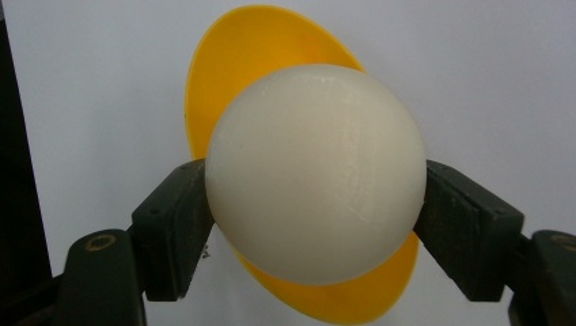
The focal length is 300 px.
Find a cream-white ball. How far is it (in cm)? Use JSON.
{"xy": [317, 159], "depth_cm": 7.3}
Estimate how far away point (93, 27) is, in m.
0.191
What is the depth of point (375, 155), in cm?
7.5
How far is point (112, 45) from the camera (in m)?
0.188
